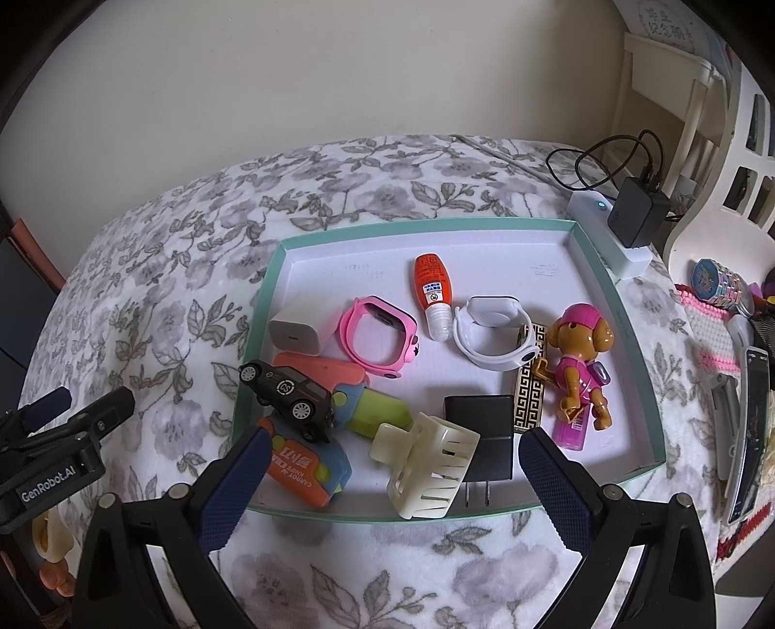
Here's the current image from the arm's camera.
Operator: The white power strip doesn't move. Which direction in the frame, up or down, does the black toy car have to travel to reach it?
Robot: up
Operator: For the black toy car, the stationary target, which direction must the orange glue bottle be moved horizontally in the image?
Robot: left
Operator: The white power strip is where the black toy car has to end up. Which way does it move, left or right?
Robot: right
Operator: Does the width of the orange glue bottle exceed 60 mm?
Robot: no
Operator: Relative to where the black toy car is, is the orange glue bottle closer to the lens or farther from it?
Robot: farther
